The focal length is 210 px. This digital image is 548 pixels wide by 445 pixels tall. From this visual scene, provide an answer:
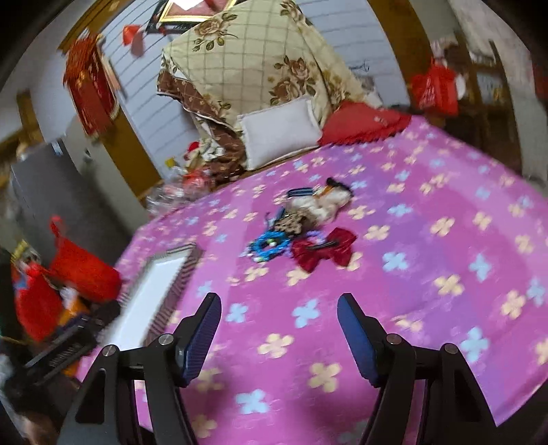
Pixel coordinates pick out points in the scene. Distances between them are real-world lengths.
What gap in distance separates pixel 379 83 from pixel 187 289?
4.632ft

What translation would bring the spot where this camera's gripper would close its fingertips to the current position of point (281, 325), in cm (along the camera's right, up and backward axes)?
(0.6, -7.5, -14.2)

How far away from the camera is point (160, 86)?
30.31 inches

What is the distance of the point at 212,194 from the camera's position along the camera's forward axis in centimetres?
88.1

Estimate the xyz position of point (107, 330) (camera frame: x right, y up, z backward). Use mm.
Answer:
(-443, -232, -387)

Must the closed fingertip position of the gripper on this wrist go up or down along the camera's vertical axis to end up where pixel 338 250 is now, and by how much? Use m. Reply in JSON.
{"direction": "up", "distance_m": 0.024}

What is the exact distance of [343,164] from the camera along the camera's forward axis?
22.83 inches

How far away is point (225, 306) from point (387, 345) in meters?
0.312

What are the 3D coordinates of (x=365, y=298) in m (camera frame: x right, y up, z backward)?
(0.114, -0.071, -0.246)

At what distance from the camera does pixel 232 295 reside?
35.4 centimetres

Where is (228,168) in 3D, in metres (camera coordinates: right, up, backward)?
(-0.240, 0.374, -1.005)

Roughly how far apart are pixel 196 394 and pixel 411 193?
0.512 meters

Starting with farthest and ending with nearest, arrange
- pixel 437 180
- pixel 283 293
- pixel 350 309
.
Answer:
pixel 437 180 > pixel 283 293 > pixel 350 309

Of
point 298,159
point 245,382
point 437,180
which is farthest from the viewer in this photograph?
point 298,159

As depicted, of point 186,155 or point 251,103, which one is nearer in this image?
point 251,103

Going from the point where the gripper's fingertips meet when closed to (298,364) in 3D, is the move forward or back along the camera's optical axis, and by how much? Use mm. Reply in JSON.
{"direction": "forward", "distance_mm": 89}

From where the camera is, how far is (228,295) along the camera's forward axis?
1.174ft

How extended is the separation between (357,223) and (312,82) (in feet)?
3.147

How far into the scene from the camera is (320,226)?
1.311 feet

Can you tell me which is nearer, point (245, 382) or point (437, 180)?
point (245, 382)

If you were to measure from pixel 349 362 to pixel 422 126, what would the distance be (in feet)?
2.650

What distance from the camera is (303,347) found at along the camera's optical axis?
0.232 meters

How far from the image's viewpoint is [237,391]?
8.45 inches

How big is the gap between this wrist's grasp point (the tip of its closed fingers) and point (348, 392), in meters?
0.143

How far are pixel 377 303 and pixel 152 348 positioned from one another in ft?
0.804

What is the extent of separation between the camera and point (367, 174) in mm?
479

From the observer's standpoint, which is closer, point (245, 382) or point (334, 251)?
point (245, 382)
